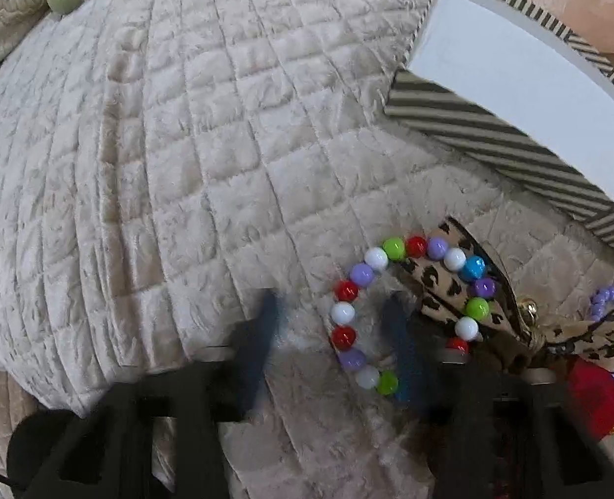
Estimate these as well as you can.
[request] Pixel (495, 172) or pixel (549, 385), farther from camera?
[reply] Pixel (495, 172).
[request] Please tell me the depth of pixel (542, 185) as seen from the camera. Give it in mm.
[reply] ~127 mm.
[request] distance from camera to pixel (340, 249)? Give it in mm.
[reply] ~133 mm.
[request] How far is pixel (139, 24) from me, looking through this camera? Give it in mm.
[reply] ~180 mm.
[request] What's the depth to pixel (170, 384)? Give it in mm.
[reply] ~74 mm.
